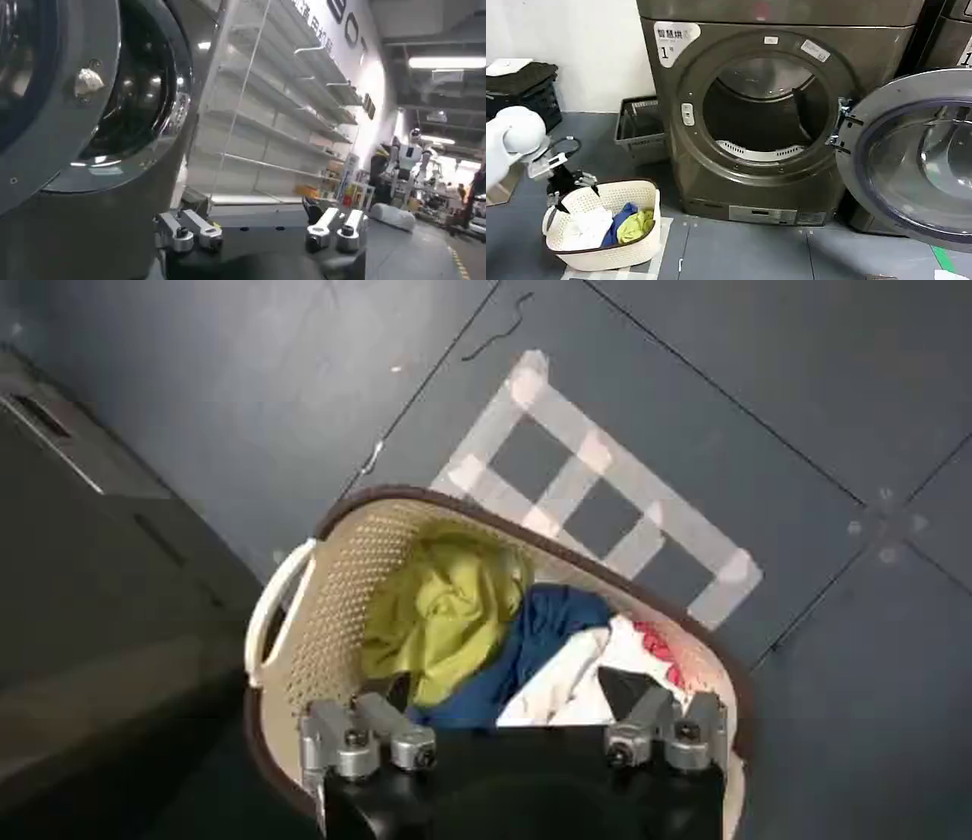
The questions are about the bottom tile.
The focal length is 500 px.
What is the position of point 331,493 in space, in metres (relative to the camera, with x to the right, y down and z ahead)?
(-0.203, -0.095, 0.654)

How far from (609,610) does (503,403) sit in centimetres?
28.0

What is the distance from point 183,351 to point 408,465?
33.7 cm

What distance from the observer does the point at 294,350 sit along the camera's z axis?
0.636 meters

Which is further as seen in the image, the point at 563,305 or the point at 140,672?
the point at 563,305

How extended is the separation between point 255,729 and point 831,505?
0.652 metres

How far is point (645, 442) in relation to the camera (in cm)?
59.6

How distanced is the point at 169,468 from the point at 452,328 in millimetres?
425

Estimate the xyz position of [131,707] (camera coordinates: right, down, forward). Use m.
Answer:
(-0.287, 0.114, 0.400)

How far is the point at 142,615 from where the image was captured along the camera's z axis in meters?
0.470

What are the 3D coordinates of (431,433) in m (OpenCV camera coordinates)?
(-0.071, -0.167, 0.628)

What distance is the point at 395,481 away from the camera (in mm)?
641

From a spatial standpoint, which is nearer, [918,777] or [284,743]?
[284,743]

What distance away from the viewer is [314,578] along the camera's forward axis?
1.458ft

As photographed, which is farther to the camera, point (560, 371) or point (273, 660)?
point (560, 371)

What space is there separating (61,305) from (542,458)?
0.674 metres

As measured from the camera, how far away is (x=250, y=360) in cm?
64.5

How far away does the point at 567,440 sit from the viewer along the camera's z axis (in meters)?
0.608

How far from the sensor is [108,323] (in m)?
0.663

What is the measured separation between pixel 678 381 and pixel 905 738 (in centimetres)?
50.7

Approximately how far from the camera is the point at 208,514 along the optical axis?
67.8cm
